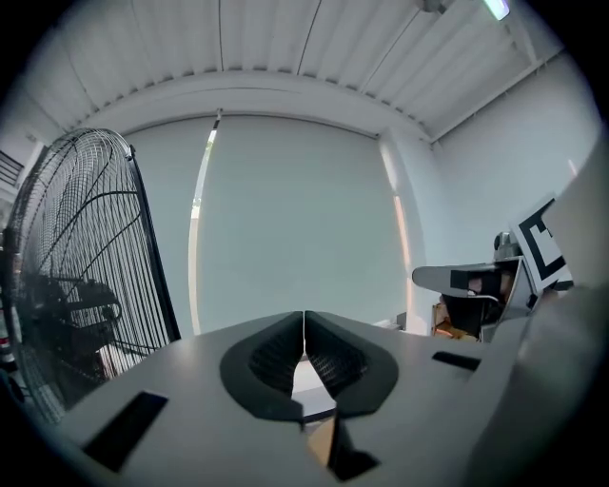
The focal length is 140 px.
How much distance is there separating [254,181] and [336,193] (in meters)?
0.752

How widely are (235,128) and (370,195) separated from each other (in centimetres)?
158.8

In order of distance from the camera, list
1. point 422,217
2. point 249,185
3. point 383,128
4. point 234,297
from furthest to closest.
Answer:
point 383,128, point 422,217, point 249,185, point 234,297

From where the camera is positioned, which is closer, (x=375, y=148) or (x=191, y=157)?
(x=191, y=157)

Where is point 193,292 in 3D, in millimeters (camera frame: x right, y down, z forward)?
(-832, 377, 877)

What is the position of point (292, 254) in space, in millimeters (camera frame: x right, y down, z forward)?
(-102, 98, 1116)

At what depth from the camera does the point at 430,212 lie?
134.1 cm

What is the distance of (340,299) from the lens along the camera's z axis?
3.792 ft

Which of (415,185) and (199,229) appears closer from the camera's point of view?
(199,229)

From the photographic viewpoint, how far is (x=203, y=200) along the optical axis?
99.4 cm

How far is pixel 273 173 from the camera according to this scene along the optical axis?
3.883 ft

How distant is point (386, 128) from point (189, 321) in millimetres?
3001

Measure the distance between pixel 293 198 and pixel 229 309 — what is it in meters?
1.019

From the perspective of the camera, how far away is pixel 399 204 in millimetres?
1505

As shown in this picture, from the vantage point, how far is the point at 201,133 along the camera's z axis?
41.80 inches

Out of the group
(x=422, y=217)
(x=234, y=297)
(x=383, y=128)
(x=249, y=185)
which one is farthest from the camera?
(x=383, y=128)

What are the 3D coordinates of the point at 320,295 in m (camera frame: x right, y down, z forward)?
(0.118, 0.434, 1.118)

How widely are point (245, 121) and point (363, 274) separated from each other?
198.5cm

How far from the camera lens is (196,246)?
3.065 feet

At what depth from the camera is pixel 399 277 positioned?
4.486 feet

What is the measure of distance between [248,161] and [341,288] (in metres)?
1.391

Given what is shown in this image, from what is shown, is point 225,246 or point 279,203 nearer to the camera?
point 225,246

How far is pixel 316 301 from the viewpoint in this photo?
3.616 feet
